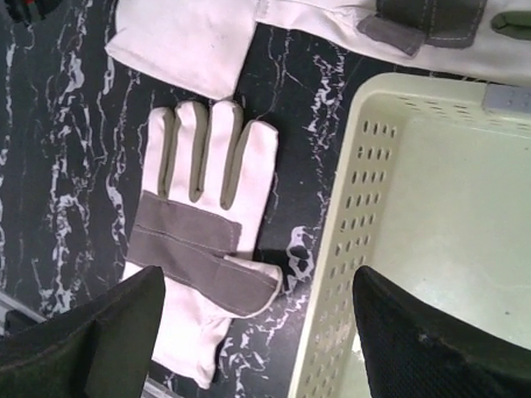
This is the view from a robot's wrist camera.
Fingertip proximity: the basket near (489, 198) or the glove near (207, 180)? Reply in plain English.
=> Between the basket near (489, 198) and the glove near (207, 180), the closer to the fingers is the basket.
